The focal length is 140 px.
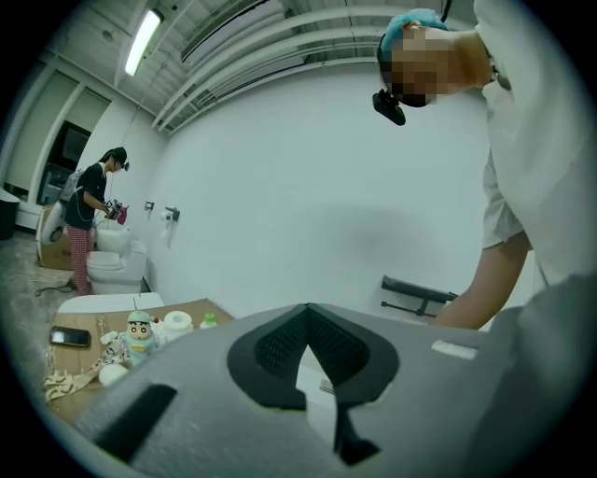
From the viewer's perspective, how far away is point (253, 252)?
2.216ft

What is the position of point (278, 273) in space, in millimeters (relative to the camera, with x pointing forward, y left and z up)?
(615, 116, -164)

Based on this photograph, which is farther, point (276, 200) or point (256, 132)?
point (256, 132)

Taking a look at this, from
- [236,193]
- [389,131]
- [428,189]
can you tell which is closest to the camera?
[428,189]

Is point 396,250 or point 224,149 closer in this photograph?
point 396,250

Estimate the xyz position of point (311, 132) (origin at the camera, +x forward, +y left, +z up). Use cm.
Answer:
(68.1, -3.8, 58.4)

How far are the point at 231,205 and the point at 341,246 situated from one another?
66.5cm

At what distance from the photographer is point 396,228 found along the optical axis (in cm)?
48.6

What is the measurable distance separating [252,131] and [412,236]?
1.175m

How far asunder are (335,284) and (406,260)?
0.288m

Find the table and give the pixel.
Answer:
[108,322]

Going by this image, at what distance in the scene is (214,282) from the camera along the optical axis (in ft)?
2.424

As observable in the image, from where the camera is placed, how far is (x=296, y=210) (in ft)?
2.079

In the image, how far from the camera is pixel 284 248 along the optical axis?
0.623 m

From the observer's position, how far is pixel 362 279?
1.650 feet

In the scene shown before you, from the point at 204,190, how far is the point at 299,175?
0.778m

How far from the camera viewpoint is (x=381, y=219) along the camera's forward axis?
0.508m

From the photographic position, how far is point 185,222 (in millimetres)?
947
